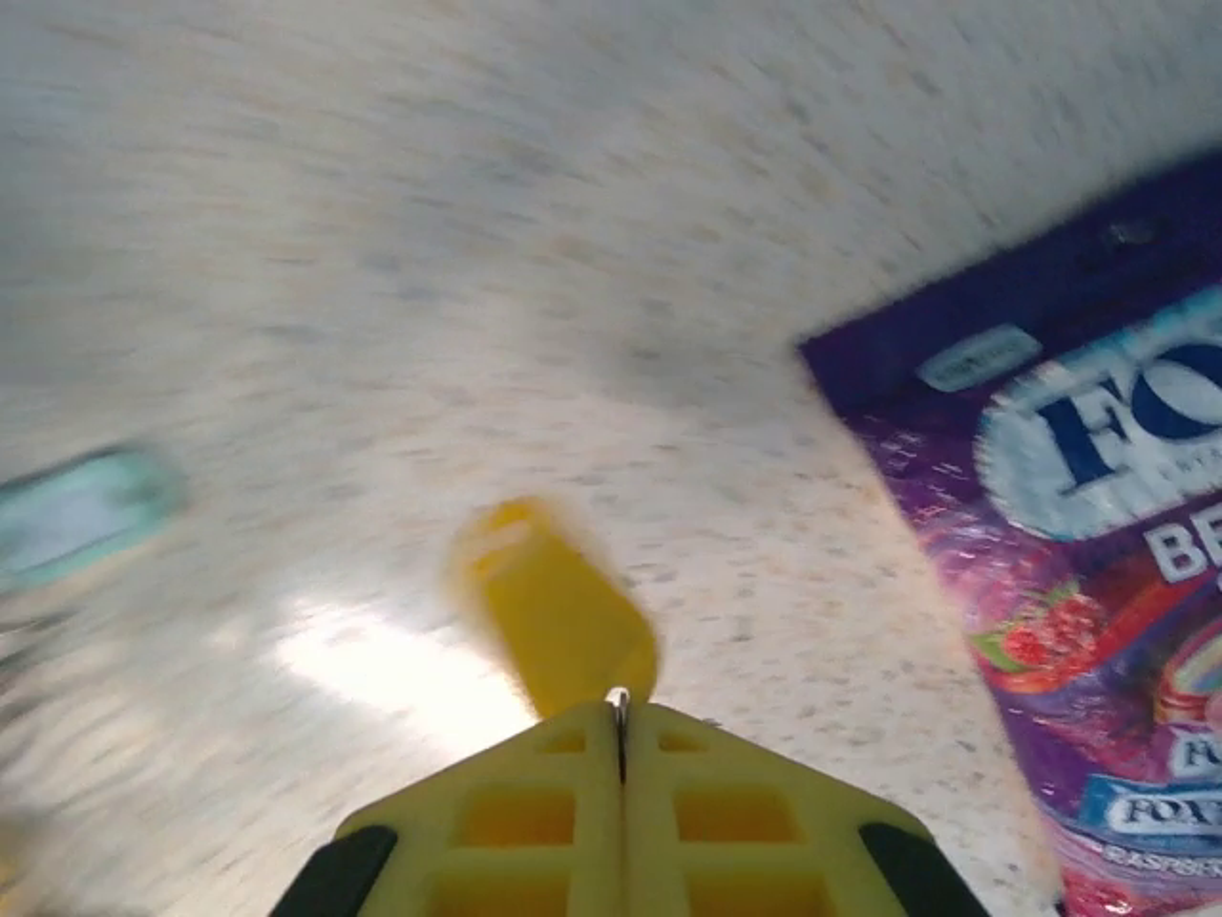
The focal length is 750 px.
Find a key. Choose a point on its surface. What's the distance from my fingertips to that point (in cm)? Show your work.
Where the fingertips would meet: at (625, 743), depth: about 9.3 cm
Key: at (556, 616), depth: about 18.0 cm
Forward = object depth - fingertip depth = 18.0 - 9.3 = 8.7 cm
Right of the fingertips: about -1.5 cm
Down from the fingertips: about 0.1 cm
Straight-line distance = sqrt(forward^2 + right^2 + down^2) = sqrt(8.7^2 + (-1.5)^2 + 0.1^2) = 8.8 cm
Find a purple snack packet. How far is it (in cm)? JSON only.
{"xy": [1070, 633], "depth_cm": 15.4}
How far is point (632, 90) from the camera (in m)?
0.162
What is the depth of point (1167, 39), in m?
0.158
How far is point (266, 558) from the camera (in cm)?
18.1
